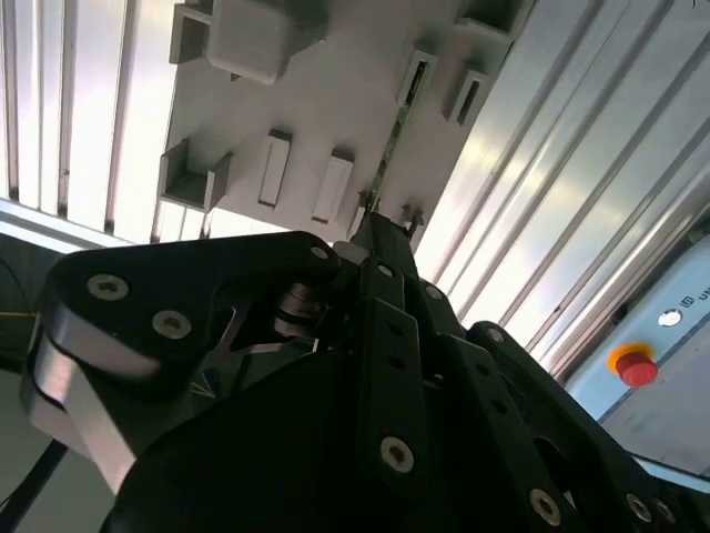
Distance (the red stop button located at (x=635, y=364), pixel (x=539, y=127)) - 21 centimetres
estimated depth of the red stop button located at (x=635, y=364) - 36 centimetres
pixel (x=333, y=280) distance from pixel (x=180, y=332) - 5 centimetres
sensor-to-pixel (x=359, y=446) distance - 6 centimetres
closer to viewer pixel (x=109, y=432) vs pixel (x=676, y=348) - pixel (x=109, y=432)
